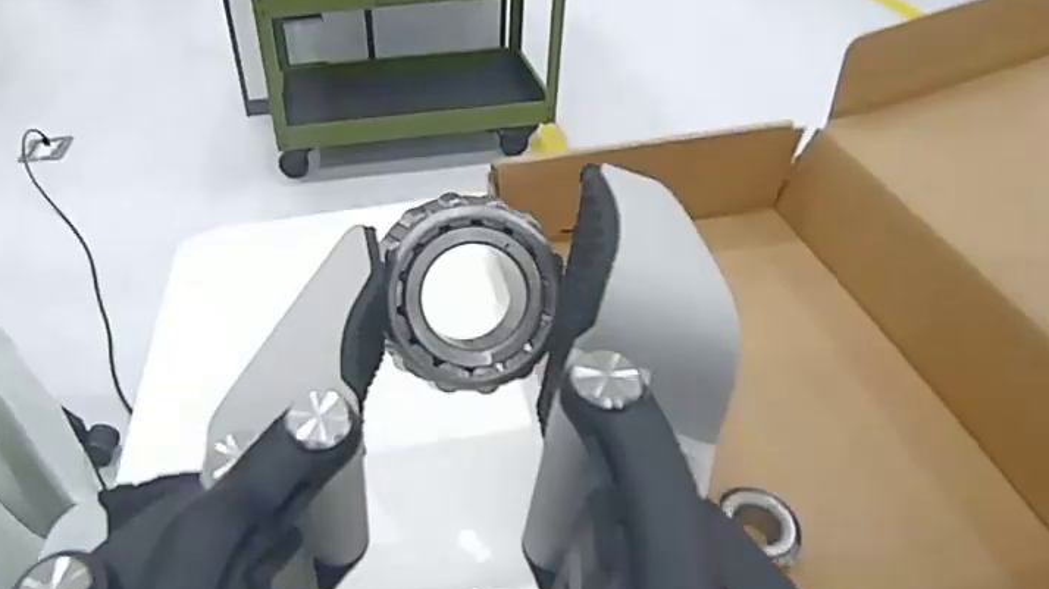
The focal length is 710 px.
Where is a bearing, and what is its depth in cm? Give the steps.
Location: (462, 362)
Edge pixels: (466, 389), (474, 197)
Span in pixels = √((474 - 466)² + (389 - 197)²) = 192 px
Actual span ≈ 3.3 cm
Depth = focal length · actual span / span in pixels = 710 · 3.3 / 192 = 12.2 cm
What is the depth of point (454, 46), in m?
1.80
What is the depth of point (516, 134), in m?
1.64
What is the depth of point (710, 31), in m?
2.07
